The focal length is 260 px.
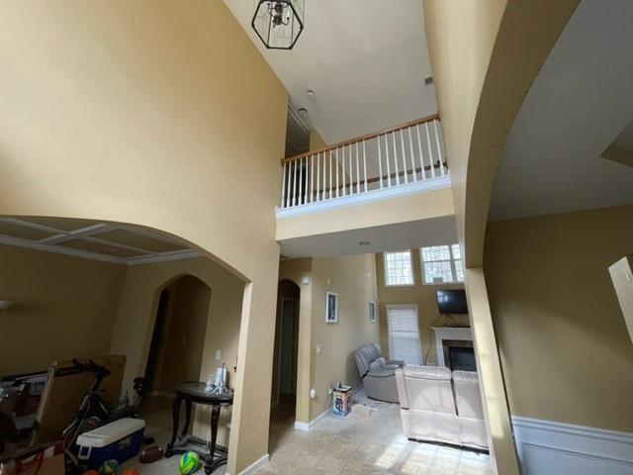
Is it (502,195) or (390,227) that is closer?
(502,195)

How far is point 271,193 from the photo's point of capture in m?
3.85

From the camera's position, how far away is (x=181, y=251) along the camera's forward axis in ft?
14.5

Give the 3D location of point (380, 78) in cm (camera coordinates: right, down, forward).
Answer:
(109, -271, 448)

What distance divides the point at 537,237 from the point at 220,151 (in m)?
3.48

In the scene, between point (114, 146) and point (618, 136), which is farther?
point (114, 146)

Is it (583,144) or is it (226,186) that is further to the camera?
(226,186)

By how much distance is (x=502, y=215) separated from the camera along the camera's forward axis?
266 centimetres

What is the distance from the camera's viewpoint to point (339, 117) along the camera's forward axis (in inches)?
207

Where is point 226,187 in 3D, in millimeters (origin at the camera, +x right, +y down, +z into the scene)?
(-1039, -580, 3041)

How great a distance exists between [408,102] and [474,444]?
5400 mm

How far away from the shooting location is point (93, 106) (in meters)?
1.88

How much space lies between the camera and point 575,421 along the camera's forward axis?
2.26 meters

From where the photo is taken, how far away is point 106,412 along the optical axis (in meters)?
3.29

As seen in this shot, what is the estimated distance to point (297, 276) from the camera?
457cm

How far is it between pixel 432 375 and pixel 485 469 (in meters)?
1.00

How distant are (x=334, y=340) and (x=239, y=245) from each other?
3021 mm

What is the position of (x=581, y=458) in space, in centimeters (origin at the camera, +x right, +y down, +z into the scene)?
(226, 188, 223)

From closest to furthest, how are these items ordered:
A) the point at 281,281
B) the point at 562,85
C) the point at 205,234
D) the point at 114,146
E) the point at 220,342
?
1. the point at 562,85
2. the point at 114,146
3. the point at 205,234
4. the point at 220,342
5. the point at 281,281

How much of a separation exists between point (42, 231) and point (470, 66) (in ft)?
16.1

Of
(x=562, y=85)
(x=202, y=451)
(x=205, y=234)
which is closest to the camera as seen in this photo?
(x=562, y=85)

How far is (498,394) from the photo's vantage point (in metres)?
2.19

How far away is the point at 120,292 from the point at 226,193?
11.9ft
